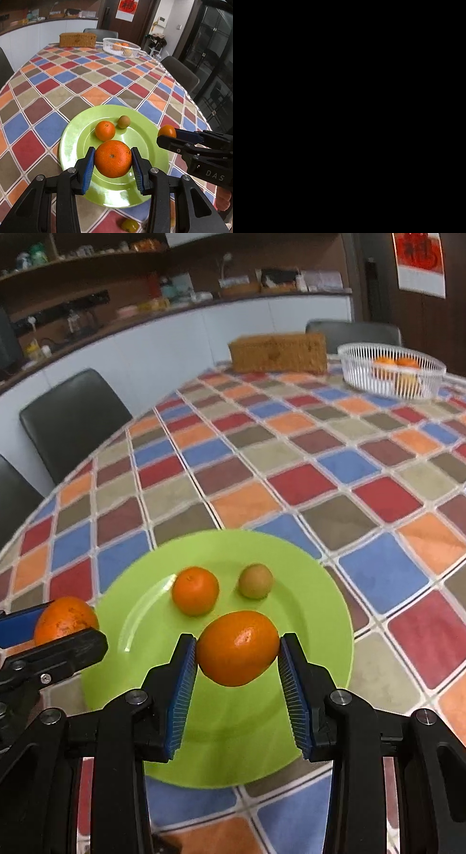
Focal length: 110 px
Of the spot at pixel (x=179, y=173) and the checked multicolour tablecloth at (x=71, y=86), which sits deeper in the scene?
Comparing how far the spot at pixel (x=179, y=173) and the checked multicolour tablecloth at (x=71, y=86) are from the camera, the farther is the checked multicolour tablecloth at (x=71, y=86).
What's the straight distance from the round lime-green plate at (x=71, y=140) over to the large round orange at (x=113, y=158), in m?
The 3D distance between the round lime-green plate at (x=71, y=140) and the large round orange at (x=113, y=158) comes to 0.124 m.
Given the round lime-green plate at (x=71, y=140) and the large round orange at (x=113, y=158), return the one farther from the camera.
Between the round lime-green plate at (x=71, y=140) and the large round orange at (x=113, y=158), the greater distance from the camera belongs to the round lime-green plate.
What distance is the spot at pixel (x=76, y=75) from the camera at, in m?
Looking through the camera, the spot at pixel (x=76, y=75) is about 0.363 m away.
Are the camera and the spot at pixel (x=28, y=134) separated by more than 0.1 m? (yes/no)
yes
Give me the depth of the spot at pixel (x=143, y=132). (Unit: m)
Along the camera's viewing axis, the spot at pixel (x=143, y=132) is 0.250 m out.
